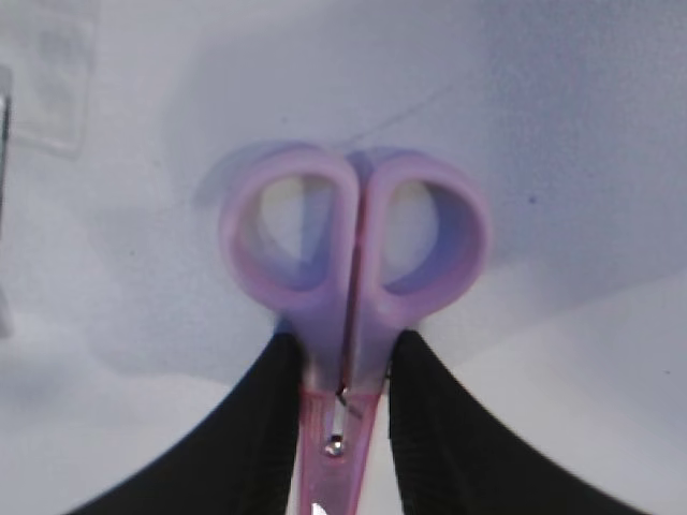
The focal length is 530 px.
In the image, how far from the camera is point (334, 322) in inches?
4.44

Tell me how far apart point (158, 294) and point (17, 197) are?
3.1 centimetres

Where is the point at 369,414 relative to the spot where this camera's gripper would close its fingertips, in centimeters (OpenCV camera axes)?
(0.7, 1.6, 0.3)

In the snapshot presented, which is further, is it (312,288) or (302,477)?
(302,477)

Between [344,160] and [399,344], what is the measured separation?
0.040 meters

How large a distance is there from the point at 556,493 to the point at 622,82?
73 millimetres

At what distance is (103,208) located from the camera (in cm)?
10.1

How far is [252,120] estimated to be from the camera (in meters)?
0.096

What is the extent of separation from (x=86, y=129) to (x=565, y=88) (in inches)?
3.41

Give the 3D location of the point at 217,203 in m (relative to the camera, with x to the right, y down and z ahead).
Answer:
(-0.025, -0.007, 0.102)

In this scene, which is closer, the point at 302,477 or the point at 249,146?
the point at 249,146

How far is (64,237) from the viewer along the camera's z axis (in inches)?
4.07

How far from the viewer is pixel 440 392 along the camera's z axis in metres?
0.090

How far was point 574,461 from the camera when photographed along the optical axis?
5.58 inches

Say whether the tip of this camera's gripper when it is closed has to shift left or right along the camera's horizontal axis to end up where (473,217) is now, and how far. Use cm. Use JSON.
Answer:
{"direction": "right", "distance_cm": 2.7}

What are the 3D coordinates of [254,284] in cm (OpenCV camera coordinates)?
(-1.9, 1.0, 10.8)

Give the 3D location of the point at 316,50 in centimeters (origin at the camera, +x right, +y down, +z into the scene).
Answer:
(-0.5, -3.2, 9.1)

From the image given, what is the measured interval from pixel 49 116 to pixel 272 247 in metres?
0.046

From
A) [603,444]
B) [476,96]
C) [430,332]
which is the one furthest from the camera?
[603,444]

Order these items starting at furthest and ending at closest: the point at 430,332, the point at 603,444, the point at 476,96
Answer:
the point at 603,444 > the point at 430,332 > the point at 476,96

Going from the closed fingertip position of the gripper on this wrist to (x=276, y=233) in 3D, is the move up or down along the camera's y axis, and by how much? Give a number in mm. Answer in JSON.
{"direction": "up", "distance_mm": 26}

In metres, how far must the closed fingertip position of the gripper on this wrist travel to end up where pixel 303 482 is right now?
0.039

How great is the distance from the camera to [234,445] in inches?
2.97

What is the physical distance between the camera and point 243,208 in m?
0.101

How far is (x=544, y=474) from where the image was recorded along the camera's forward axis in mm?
67

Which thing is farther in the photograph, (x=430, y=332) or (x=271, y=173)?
(x=430, y=332)
